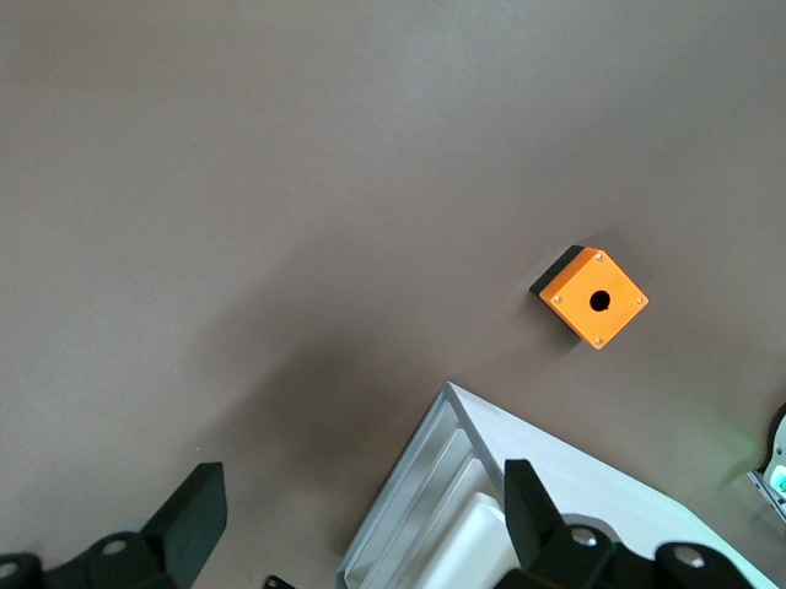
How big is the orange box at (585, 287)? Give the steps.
Real size ≈ 9.4 cm
Opposite edges: (558, 260), (623, 325)
Apparent size = √((623 − 558)² + (325 − 260)²) = 92 px
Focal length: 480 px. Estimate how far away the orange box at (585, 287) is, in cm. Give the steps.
Distance = focal length × real size ÷ apparent size = 480 × 9.4 ÷ 92 = 49.0 cm
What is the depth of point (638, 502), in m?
0.49
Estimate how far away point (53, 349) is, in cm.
50.9
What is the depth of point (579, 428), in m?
0.57
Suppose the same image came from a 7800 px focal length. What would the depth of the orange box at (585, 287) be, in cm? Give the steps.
Distance = focal length × real size ÷ apparent size = 7800 × 9.4 ÷ 92 = 797.0 cm
